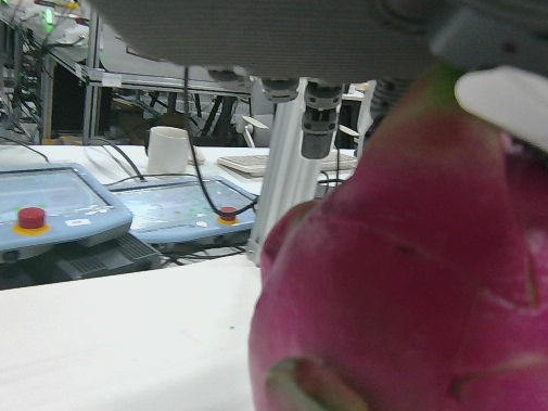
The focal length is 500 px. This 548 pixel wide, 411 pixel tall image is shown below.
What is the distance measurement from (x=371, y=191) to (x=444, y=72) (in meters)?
0.025

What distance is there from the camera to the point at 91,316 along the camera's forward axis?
46.1 centimetres

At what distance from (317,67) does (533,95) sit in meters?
0.040

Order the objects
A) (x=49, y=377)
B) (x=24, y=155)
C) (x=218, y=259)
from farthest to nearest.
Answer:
(x=24, y=155), (x=218, y=259), (x=49, y=377)

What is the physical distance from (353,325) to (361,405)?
1.2 centimetres

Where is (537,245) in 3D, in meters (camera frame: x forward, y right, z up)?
(0.079, 0.041, -0.006)

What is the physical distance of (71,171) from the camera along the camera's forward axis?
73.9 centimetres

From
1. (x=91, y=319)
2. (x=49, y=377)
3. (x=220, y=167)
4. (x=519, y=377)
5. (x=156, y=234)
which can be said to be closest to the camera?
(x=519, y=377)

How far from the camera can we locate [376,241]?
0.083m

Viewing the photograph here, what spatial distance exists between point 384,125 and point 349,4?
2.3 centimetres

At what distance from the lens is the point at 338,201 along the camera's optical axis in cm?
9.2

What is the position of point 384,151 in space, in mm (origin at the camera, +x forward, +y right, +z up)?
(89, 20, 10)

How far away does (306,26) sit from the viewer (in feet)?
0.286

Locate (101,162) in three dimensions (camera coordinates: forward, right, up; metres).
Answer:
(0.961, -0.331, 0.083)

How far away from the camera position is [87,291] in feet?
1.624

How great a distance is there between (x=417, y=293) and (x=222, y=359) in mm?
384

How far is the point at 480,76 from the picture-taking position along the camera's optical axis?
0.251 feet

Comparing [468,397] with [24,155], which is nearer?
[468,397]

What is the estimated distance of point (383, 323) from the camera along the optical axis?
8.0cm

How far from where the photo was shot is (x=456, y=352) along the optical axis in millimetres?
76

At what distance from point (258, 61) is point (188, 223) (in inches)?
25.08

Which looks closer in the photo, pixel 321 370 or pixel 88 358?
pixel 321 370
